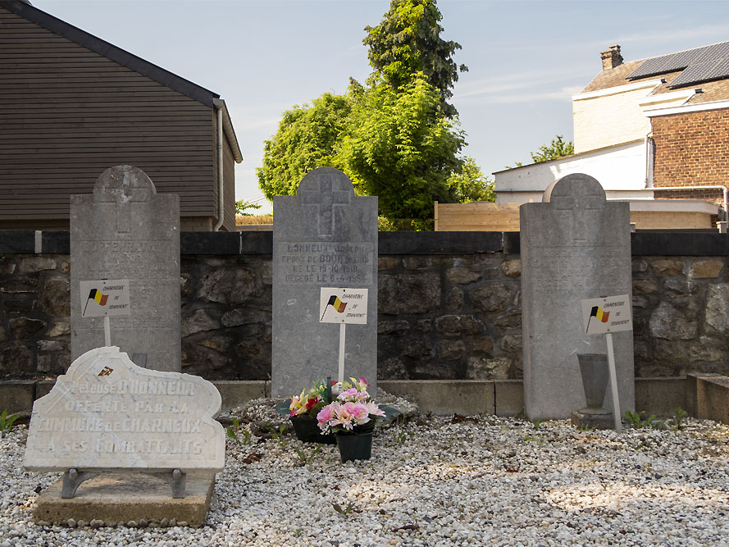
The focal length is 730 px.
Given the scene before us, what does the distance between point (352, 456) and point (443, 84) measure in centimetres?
3054

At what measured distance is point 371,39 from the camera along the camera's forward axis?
1303 inches

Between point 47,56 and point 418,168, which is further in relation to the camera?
point 418,168

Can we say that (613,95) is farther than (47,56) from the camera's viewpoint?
Yes

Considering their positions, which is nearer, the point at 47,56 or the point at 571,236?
the point at 571,236

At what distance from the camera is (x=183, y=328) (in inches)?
261

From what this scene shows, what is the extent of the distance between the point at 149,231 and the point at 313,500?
9.53ft

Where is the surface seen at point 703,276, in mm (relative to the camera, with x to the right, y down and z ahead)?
(3101, 30, 6727)

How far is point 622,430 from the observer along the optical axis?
18.0 ft

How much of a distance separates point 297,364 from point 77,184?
36.8 ft

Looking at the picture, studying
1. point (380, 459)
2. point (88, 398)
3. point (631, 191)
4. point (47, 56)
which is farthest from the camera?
point (631, 191)

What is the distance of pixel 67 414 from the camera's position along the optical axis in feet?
12.0

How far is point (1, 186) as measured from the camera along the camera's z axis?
15011mm

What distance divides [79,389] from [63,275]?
10.4 feet

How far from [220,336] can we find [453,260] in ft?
7.42

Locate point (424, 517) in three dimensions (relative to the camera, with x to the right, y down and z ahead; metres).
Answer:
(0.30, 1.23, 3.66)

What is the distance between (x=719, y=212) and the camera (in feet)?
69.7

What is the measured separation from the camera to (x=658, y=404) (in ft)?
20.1

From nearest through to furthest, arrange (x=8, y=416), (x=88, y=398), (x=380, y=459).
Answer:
(x=88, y=398), (x=380, y=459), (x=8, y=416)

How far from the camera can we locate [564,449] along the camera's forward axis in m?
4.97

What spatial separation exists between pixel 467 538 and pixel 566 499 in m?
0.80

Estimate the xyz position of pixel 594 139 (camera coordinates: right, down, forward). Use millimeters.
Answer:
(10592, -6147, 33691)

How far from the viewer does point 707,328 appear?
6.74 m
